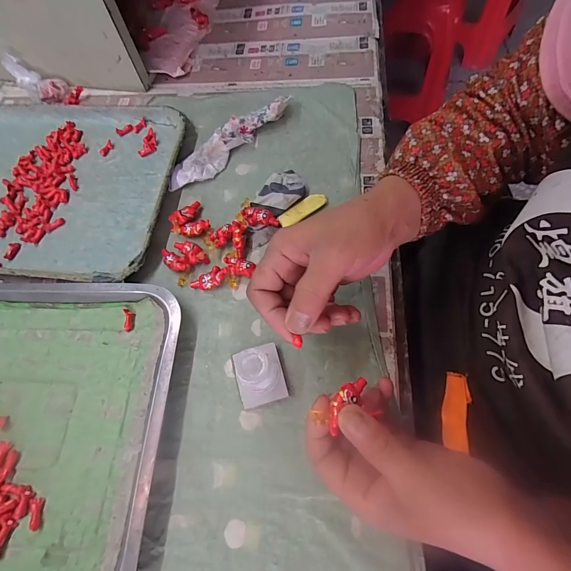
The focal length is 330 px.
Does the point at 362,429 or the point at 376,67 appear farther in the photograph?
the point at 376,67

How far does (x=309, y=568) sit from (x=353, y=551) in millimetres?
35

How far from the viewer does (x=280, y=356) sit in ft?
1.019

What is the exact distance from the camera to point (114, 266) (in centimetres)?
36.5

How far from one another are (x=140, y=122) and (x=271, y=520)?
0.476 metres

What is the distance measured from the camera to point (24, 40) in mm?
456

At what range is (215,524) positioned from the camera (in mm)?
265

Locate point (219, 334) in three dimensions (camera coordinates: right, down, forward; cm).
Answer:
(-6.5, 4.8, 32.9)

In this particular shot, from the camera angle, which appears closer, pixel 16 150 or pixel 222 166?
pixel 222 166

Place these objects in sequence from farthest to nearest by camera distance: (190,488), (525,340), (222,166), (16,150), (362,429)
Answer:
(16,150) > (222,166) > (190,488) > (525,340) > (362,429)

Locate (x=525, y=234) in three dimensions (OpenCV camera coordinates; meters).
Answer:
(0.183, -0.040, 0.258)

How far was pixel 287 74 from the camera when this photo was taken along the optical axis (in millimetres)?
477

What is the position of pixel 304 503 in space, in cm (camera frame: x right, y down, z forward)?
(1.5, 17.1, 26.7)

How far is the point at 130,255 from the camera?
36.7 cm

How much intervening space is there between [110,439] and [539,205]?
0.392m

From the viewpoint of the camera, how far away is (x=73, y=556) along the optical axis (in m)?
0.259

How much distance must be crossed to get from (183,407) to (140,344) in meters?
0.075

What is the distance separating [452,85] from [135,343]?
1.712m

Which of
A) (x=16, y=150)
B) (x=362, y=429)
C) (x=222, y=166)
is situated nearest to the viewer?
(x=362, y=429)

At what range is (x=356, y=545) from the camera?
0.253 m

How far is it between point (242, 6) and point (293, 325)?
0.600m

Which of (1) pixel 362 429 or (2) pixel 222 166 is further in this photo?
(2) pixel 222 166

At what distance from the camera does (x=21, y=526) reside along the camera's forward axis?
0.268 meters
